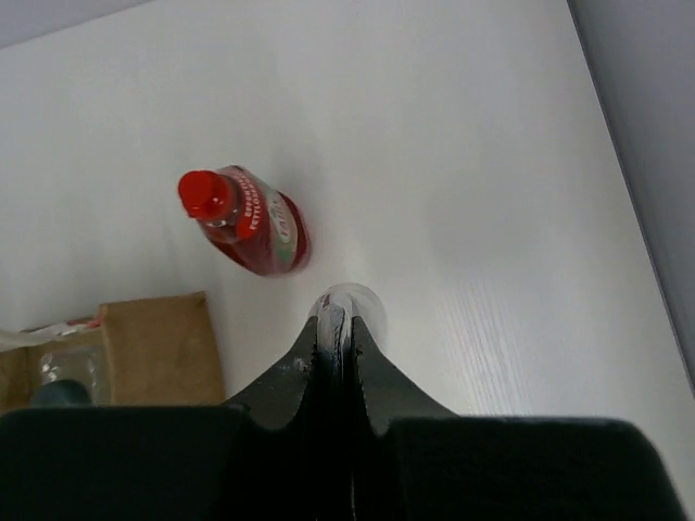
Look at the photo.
Which of point column 104, row 36 or point column 586, row 197 is the shorter distance from the camera? -> Point column 586, row 197
depth from camera for point column 608, row 215
Answer in inches. Round it. -> Approximately 16 inches
What distance separates point column 446, row 388 from the camera (inches)? Round it. -> Approximately 16 inches
please estimate depth for point column 337, row 280
Answer in inches. Round it. -> Approximately 17 inches
Distance of point column 68, row 185 from the lens (inches)? Round it. -> Approximately 18 inches
Need depth of point column 151, row 56 from the camera. Answer in inches. Round it. -> Approximately 19 inches
Report the point-to-point distance between point column 608, row 215 and point column 68, row 185. Answer in inches. Round it. -> Approximately 22 inches
